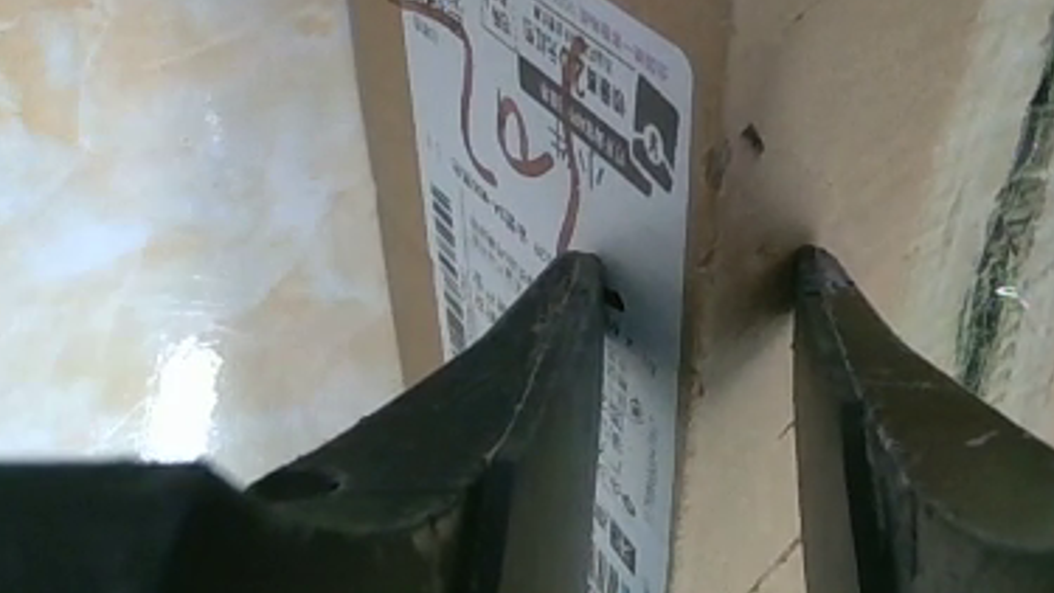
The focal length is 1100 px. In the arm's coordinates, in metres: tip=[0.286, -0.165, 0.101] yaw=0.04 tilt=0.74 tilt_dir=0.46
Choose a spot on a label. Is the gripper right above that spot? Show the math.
Label: pixel (552, 108)
Going straight down, the gripper lands at: (696, 277)
Error right in the picture: about -0.010 m
Error up in the picture: about 0.024 m
Picture right, in the arm's axes = (cos(yaw), sin(yaw)) = (cos(0.04), sin(0.04)) = (0.999, 0.040)
Picture up, in the arm's axes = (-sin(yaw), cos(yaw)) = (-0.040, 0.999)
Move = error right * picture right + error up * picture up = -0.010 * (0.999, 0.040) + 0.024 * (-0.040, 0.999) = (-0.011, 0.024) m
Goal = tip + move = (0.286, -0.165) + (-0.011, 0.024) = (0.275, -0.141) m
Length of the move = sqrt((-0.011)^2 + 0.024^2) = 0.026 m
Lined up (within 0.02 m)? 0.026 >= 0.02, so no
